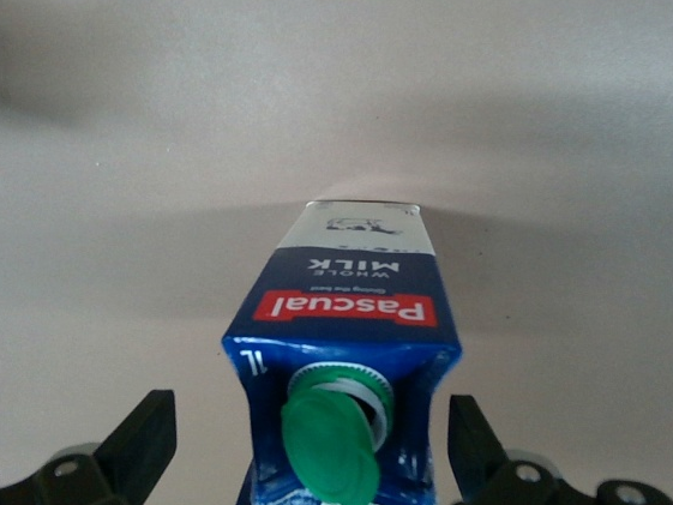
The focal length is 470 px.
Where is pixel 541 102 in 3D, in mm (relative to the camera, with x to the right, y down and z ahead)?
(125, -91, 278)

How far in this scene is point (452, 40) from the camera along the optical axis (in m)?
0.271

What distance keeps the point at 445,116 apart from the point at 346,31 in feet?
0.259

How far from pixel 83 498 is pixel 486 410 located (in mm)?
309

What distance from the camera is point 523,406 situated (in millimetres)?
343

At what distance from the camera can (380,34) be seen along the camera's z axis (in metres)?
0.273

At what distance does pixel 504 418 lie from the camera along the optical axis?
347 mm

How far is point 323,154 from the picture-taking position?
0.978 feet

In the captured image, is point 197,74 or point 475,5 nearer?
point 475,5

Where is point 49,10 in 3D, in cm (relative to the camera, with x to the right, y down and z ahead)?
(-17.7, -15.0, 28.4)

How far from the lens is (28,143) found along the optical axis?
31.2 cm

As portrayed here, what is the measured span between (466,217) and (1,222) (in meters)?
0.325

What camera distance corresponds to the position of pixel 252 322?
0.135 m

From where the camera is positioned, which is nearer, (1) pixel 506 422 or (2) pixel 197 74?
(2) pixel 197 74

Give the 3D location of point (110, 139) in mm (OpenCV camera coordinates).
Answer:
(-149, -75, 306)

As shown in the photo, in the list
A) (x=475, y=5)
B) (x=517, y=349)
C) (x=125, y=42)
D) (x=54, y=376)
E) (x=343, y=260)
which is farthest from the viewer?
(x=54, y=376)

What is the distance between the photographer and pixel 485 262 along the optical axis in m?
0.312

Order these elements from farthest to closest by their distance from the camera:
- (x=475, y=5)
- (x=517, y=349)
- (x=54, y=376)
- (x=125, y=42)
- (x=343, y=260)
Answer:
1. (x=54, y=376)
2. (x=517, y=349)
3. (x=125, y=42)
4. (x=475, y=5)
5. (x=343, y=260)

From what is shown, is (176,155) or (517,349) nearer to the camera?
(176,155)

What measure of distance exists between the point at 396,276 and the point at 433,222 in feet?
0.469

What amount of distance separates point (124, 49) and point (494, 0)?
0.743 ft

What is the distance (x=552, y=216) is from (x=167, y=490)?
0.374 meters

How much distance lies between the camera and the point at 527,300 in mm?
317
